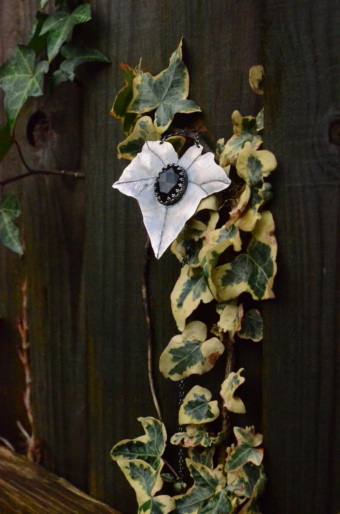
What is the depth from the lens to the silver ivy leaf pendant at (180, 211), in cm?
50.3
